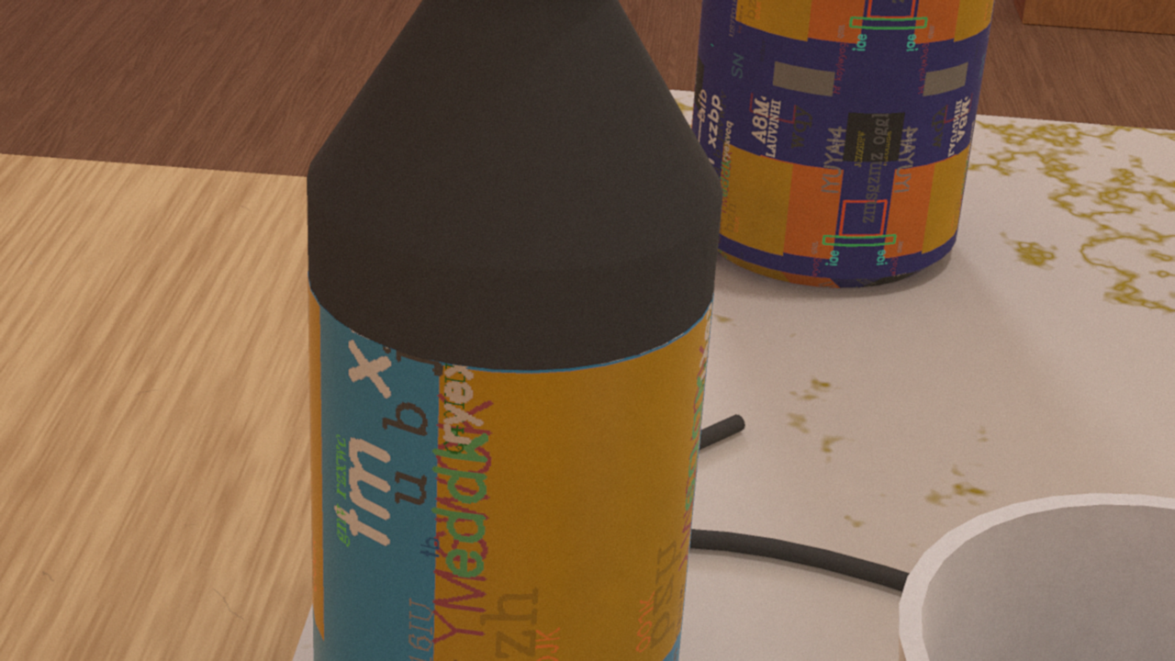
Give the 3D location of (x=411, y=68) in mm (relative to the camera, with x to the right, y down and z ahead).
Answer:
(-27, -41, 297)

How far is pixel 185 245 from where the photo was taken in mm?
566

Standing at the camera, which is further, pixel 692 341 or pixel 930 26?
pixel 930 26

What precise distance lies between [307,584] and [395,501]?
115 millimetres

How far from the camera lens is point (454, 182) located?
11.42 inches

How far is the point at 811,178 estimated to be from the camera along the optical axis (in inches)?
21.24

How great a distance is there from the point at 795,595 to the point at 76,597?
6.15 inches

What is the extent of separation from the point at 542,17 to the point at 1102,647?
0.128m

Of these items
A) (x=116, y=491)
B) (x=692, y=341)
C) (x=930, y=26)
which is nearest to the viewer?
(x=692, y=341)

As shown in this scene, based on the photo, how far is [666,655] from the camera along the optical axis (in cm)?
34.6

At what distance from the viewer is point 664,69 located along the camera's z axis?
116.09 inches

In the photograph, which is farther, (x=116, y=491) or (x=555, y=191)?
(x=116, y=491)

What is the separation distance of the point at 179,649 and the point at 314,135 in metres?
2.288

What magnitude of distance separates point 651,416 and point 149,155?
7.643ft

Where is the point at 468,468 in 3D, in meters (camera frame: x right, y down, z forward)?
(-0.019, 0.022, 0.305)

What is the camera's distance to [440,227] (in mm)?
290

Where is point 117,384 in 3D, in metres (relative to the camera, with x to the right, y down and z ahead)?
(-0.121, 0.014, 0.493)

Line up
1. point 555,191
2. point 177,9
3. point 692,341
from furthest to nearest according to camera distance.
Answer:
point 177,9 → point 692,341 → point 555,191

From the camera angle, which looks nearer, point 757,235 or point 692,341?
point 692,341

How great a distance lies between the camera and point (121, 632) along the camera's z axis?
40.2cm

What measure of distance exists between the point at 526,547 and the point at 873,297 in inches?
10.45

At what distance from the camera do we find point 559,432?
30.3 centimetres

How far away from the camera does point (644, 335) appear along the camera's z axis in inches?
11.90
